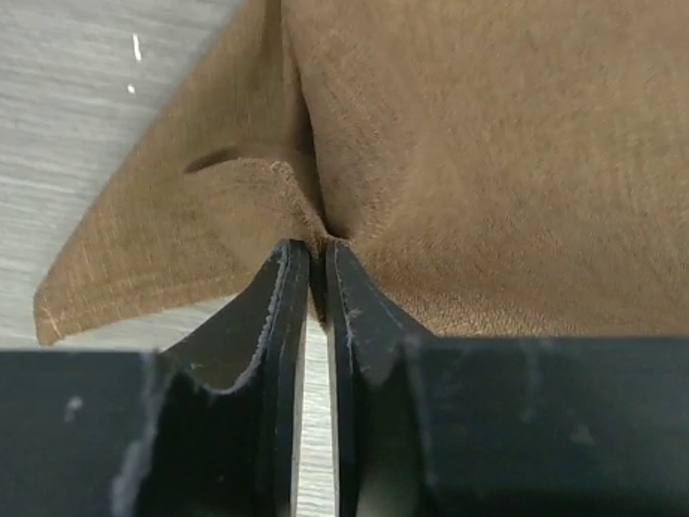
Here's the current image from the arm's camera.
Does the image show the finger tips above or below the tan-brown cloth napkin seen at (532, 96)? below
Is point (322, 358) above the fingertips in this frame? no
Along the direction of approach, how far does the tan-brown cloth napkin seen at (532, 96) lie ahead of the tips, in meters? 0.111 m
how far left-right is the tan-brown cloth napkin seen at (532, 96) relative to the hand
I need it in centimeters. 9.4 cm to the right
